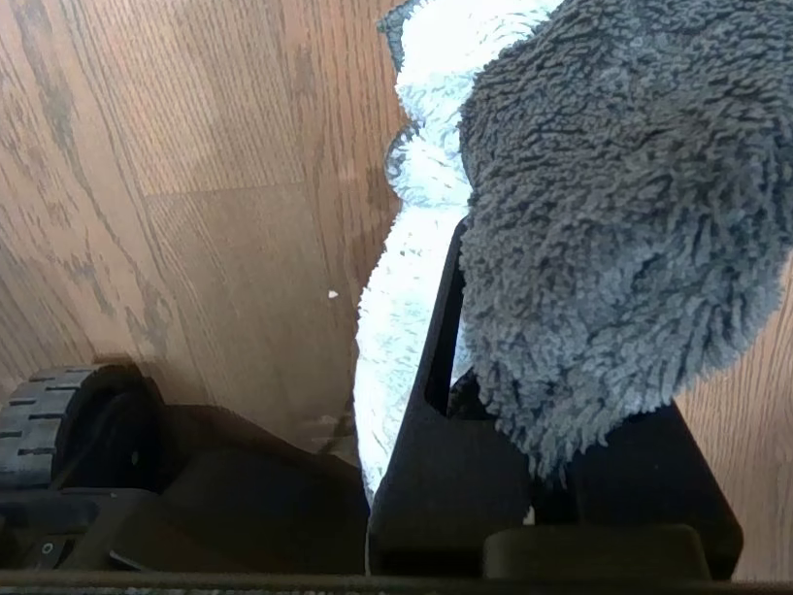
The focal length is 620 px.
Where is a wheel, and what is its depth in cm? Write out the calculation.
Position in the image: (54, 404)
Edges: (19, 385), (79, 451)
Apparent size = √((79 - 19)² + (451 - 385)²) = 89 px
True size ≈ 6.6 cm
Depth = focal length · true size / apparent size = 620 · 6.6 / 89 = 46.0 cm
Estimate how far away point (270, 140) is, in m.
0.46
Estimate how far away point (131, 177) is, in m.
0.47
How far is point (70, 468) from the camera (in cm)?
43.1
